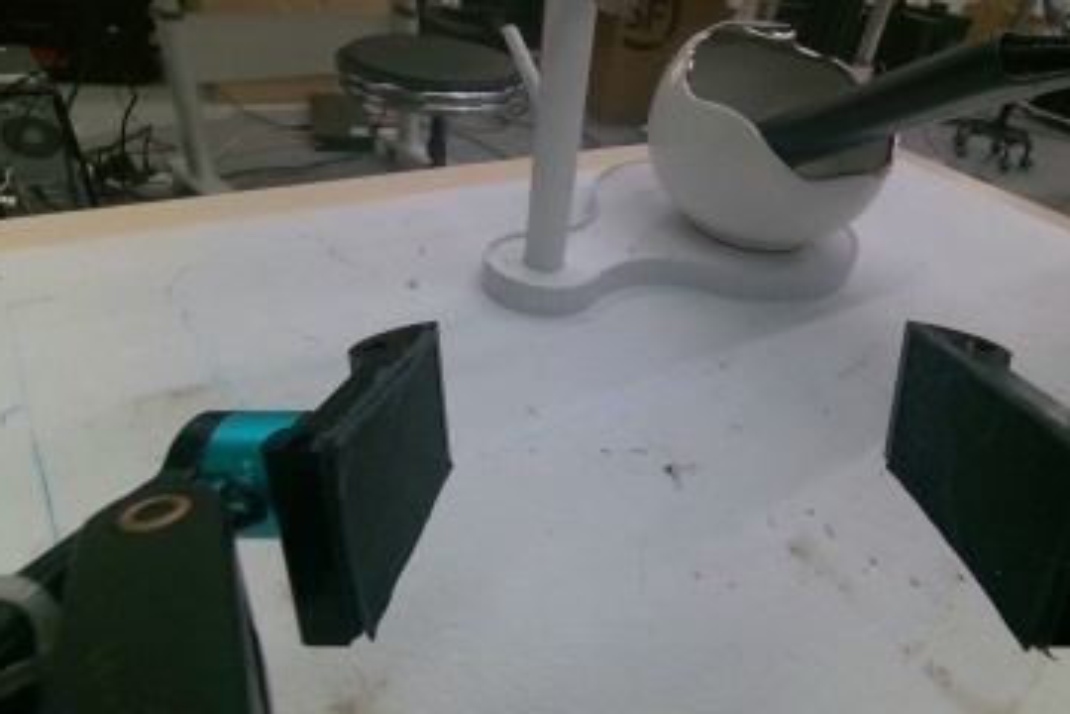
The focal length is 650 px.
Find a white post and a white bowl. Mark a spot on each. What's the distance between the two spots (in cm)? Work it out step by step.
White post: at (557, 200), depth ≈ 29.6 cm
White bowl: at (762, 203), depth ≈ 32.6 cm
Gap in the image plane ≈ 10.1 cm
Depth gap = 32.6 − 29.6 = 3.0 cm
Straight-line distance = √(gap in the image plane² + depth gap²) = √(10.1² + 3.0²) = 10.5 cm
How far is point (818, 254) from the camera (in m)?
0.380
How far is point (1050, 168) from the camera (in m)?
2.933
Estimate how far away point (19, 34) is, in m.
1.970
